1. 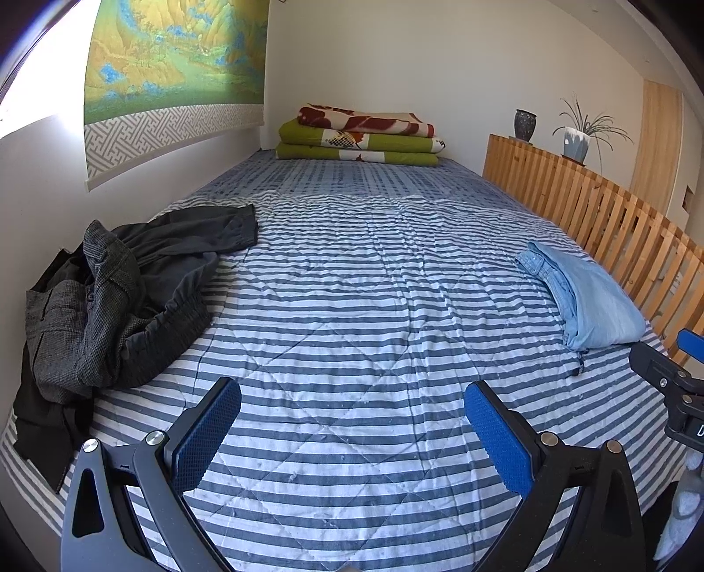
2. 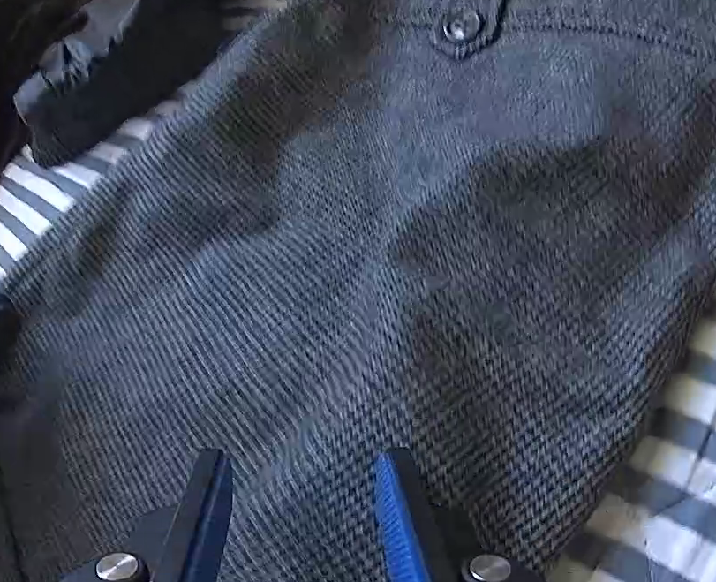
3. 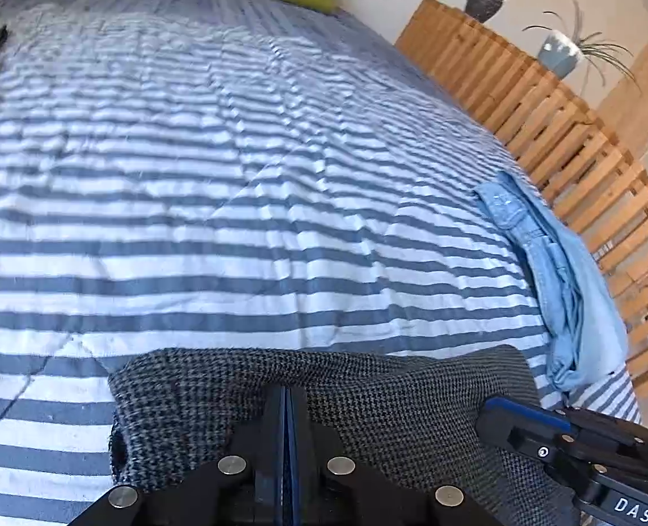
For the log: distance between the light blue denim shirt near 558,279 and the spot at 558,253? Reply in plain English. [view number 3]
The distance is about 31mm.
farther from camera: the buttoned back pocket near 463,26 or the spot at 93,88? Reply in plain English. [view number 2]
Farther: the spot at 93,88
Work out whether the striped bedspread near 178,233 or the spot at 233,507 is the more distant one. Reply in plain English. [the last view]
The farther one is the striped bedspread near 178,233.
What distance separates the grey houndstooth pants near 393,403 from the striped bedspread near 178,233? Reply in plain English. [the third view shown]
roughly 155mm
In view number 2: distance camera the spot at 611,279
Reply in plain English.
Estimated at 148mm.
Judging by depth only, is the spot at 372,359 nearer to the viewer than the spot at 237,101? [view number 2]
Yes
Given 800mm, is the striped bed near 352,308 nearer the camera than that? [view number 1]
Yes
